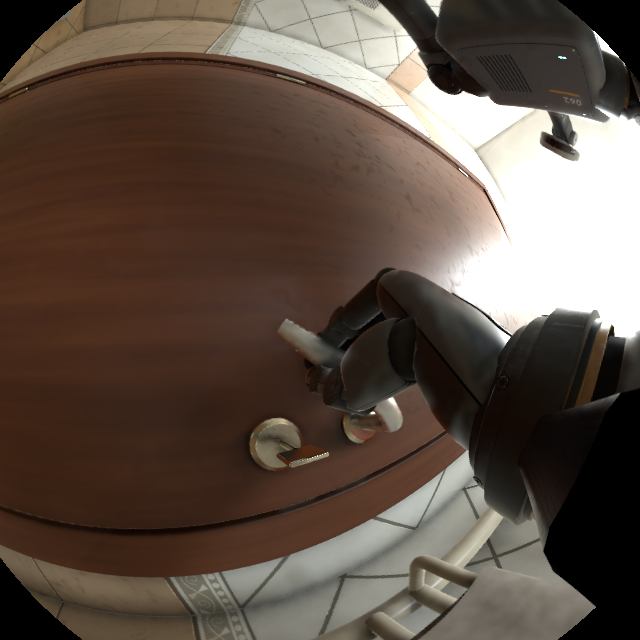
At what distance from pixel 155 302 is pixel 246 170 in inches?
7.57

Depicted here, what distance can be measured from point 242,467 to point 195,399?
0.218 ft

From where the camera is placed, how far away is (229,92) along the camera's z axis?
28.3 centimetres

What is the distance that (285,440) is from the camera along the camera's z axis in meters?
0.176

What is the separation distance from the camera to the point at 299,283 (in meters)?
0.235

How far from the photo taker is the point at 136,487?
4.49 inches

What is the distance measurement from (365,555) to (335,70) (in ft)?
4.392

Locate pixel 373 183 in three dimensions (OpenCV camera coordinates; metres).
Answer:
(0.092, -0.236, 0.362)

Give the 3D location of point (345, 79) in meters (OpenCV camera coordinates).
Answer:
(0.094, -0.888, 0.565)

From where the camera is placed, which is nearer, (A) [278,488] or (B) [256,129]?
(A) [278,488]

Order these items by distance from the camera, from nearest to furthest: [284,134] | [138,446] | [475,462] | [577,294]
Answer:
[475,462], [138,446], [284,134], [577,294]

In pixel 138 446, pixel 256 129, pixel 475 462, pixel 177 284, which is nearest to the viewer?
pixel 475 462

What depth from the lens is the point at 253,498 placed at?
15.5 cm

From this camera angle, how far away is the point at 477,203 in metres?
0.717

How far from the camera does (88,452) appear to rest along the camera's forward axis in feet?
0.336

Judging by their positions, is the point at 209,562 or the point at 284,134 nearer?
the point at 209,562

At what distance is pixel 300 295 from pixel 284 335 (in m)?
0.081

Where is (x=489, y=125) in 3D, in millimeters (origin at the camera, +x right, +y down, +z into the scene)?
(1324, -1520, 1093)

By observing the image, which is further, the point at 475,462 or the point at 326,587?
the point at 326,587

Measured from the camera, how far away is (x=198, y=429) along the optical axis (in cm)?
15.5

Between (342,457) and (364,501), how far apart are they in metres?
0.090

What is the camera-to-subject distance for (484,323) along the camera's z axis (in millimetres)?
65

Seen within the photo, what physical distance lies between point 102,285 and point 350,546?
39.5 cm
